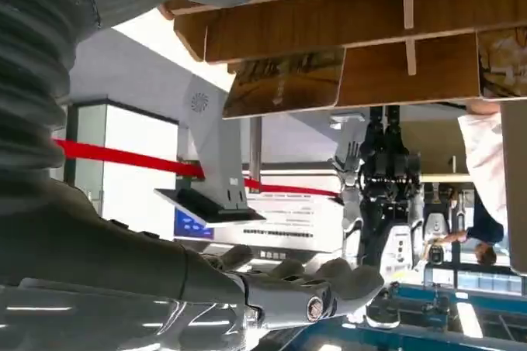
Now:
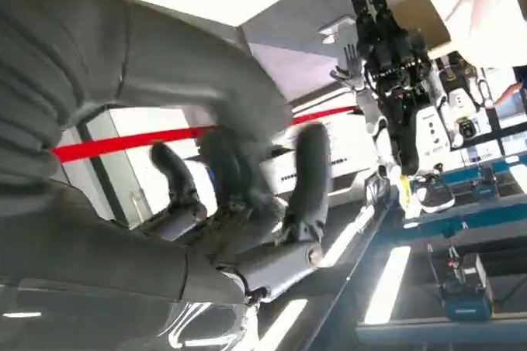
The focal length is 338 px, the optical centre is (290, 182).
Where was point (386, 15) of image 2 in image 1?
[395, 131]
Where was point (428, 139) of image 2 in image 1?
[393, 255]
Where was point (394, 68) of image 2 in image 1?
[386, 179]
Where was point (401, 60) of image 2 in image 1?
[395, 174]
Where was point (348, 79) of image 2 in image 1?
[342, 172]
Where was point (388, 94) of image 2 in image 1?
[373, 199]
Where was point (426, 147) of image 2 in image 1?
[389, 262]
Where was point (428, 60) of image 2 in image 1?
[418, 184]
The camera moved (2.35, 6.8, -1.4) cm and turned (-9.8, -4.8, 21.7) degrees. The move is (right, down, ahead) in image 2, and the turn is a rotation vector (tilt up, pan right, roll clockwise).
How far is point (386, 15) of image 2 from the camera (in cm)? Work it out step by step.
Same point in image 1: (395, 131)
Lens distortion: small
Corrected for the turn = (395, 131) rotated by (9.8, 4.8, -21.7) degrees = (393, 24)
Shift in y = 24 - 15 = 9 px, too small to triangulate
Estimated depth ~ 200.3 cm
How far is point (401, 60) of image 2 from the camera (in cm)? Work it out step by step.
Same point in image 1: (395, 174)
Lens distortion: small
Corrected for the turn = (395, 174) rotated by (9.8, 4.8, -21.7) degrees = (408, 69)
Shift in y = 69 - 60 = 9 px, too small to triangulate
Estimated depth ~ 200.6 cm
